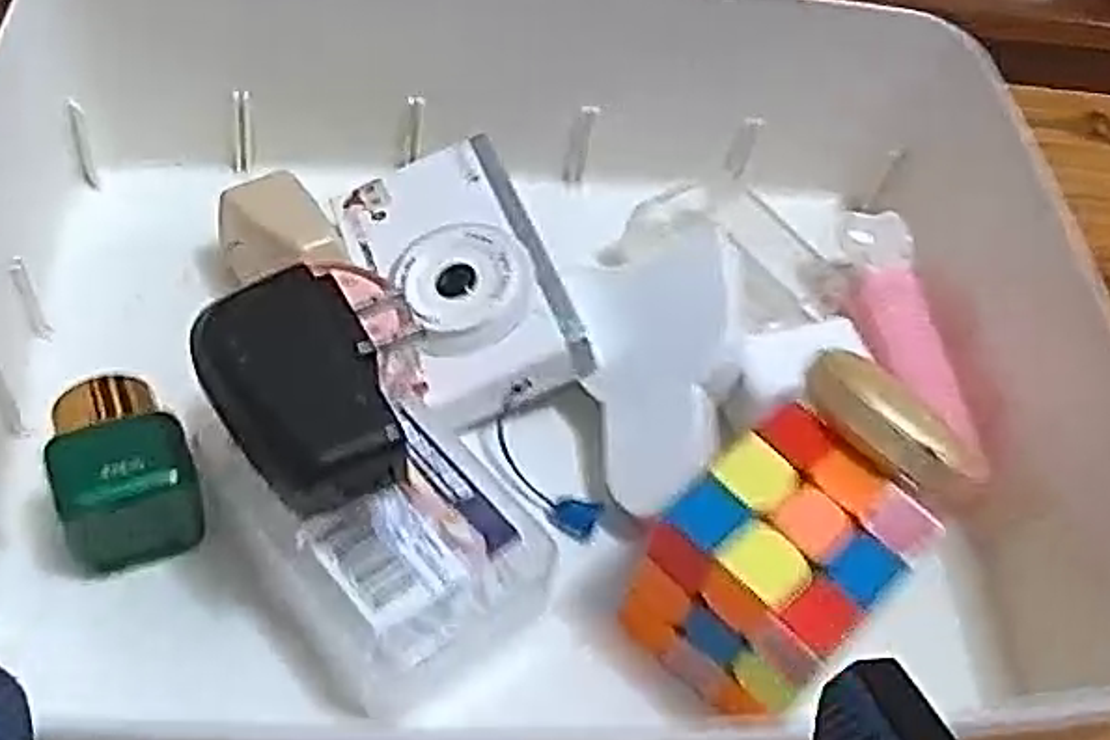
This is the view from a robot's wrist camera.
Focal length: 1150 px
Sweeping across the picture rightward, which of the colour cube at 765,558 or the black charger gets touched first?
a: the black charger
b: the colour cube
a
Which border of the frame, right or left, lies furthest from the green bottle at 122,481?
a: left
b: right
b
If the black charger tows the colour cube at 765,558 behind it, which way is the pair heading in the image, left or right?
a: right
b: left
b
